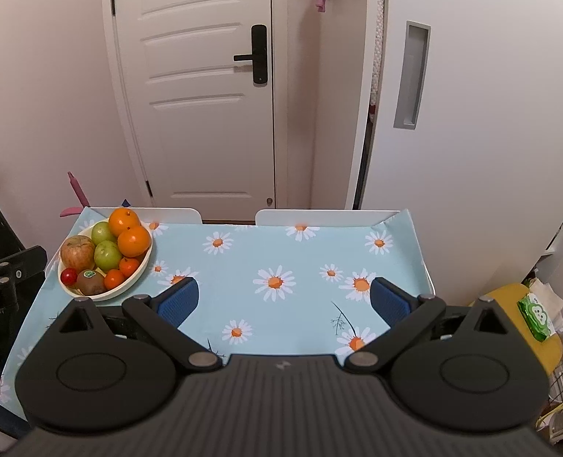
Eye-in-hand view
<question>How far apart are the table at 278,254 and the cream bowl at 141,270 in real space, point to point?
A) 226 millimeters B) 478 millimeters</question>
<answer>A)</answer>
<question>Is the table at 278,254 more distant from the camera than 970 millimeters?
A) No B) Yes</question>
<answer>A)</answer>
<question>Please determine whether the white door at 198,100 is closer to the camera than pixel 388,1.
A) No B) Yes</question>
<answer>A)</answer>
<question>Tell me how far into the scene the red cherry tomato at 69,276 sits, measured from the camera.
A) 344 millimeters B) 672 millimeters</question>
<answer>A)</answer>
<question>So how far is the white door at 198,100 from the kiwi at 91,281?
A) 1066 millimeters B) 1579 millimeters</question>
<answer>A)</answer>
